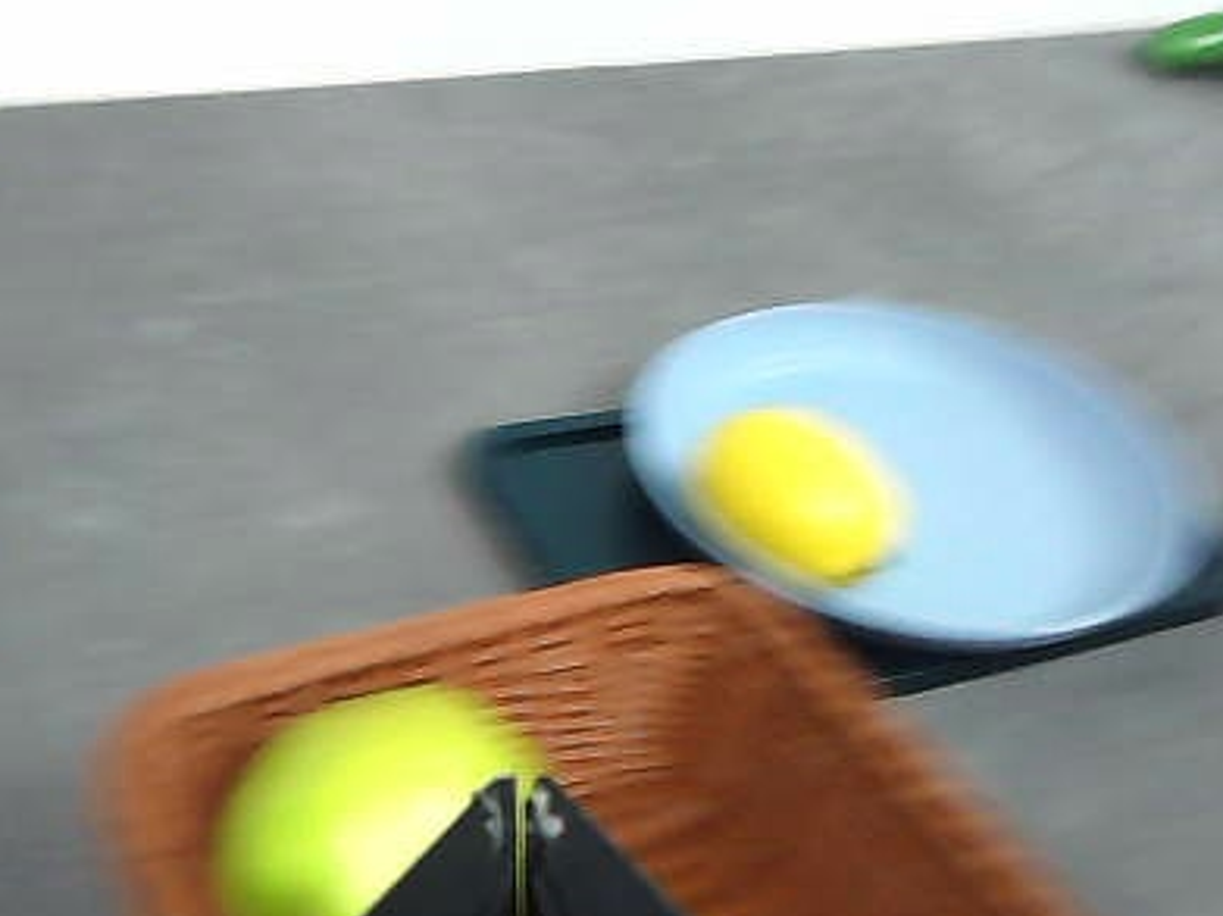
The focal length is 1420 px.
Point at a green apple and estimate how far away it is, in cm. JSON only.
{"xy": [358, 823], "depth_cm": 30.8}
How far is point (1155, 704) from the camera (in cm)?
49.2
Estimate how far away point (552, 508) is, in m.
0.533
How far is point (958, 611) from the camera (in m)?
0.510
